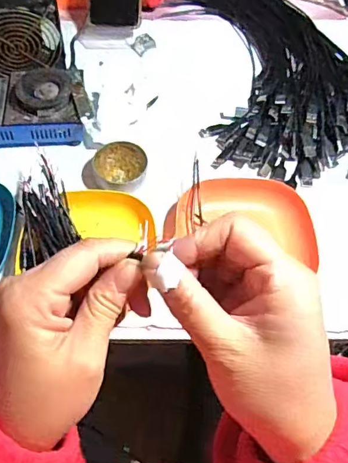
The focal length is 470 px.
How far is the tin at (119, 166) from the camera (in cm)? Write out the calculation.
Edges: (91, 166), (147, 166)
True size ≈ 6.6 cm
Size in pixels = 147 - 91 = 56 px
Distance from the camera = focal length × true size / size in pixels = 470 × 6.6 / 56 = 55.4 cm
